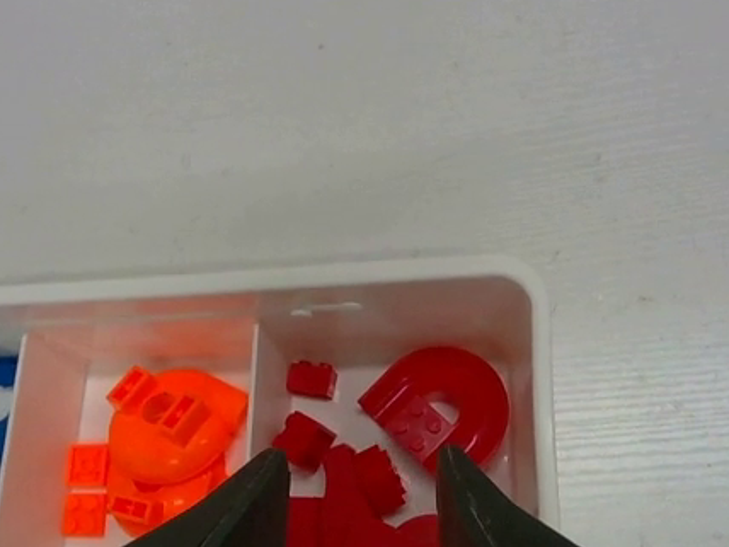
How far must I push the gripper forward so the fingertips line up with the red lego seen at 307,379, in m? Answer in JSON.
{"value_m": 0.073}
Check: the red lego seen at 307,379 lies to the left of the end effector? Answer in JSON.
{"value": true}
